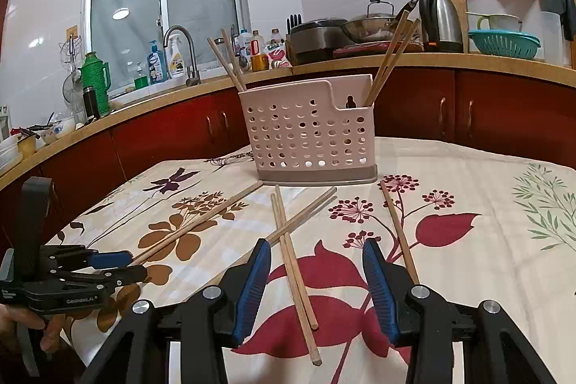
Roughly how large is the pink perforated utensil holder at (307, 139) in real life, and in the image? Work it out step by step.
Real size ~ 18.0 cm
Edges: (248, 135), (374, 128)
Size in pixels = sqrt((374 - 248)**2 + (135 - 128)**2) = 126 px
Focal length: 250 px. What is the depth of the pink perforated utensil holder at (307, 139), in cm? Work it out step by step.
Depth = focal length * real size / size in pixels = 250 * 18.0 / 126 = 35.7 cm
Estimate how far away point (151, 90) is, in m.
1.086
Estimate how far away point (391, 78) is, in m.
0.677
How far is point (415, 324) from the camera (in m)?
0.065
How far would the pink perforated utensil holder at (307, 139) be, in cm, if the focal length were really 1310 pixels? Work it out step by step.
Depth = focal length * real size / size in pixels = 1310 * 18.0 / 126 = 187.1 cm
